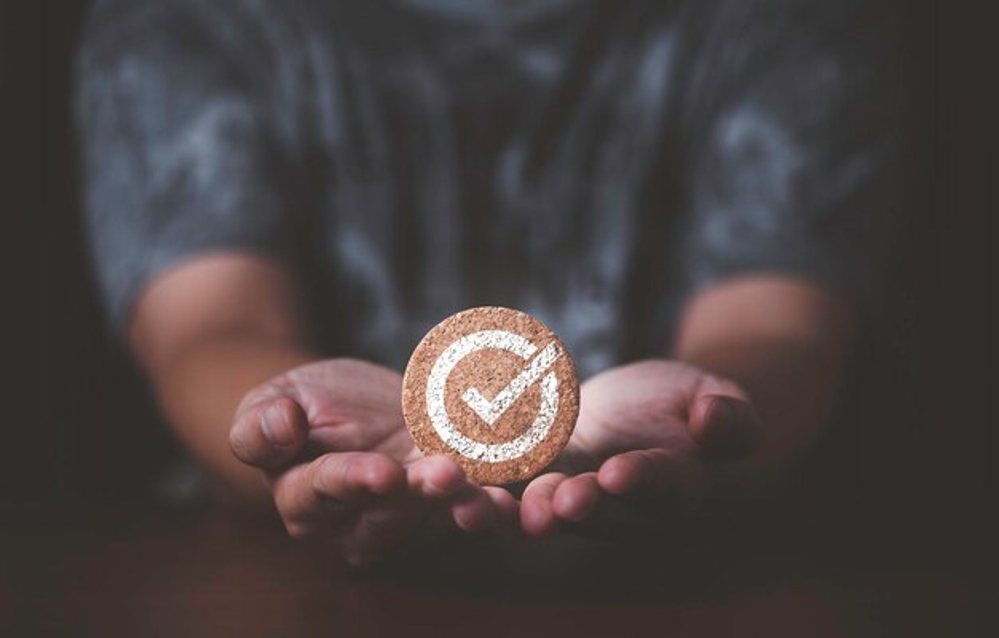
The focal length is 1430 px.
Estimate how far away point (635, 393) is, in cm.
50.3
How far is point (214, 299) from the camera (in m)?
0.614
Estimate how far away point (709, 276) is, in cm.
65.7
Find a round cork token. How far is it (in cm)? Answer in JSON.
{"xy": [492, 394], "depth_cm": 48.5}
